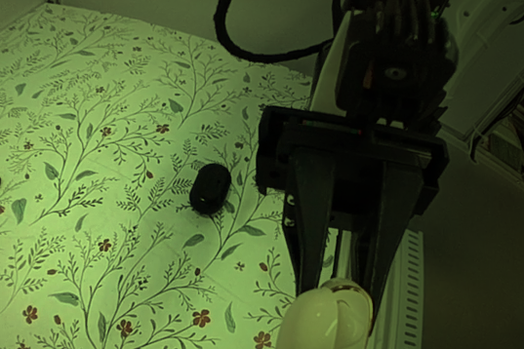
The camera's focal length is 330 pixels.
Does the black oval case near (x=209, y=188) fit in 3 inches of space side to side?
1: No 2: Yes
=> 2
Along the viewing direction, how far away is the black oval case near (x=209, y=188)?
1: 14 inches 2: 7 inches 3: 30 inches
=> 1
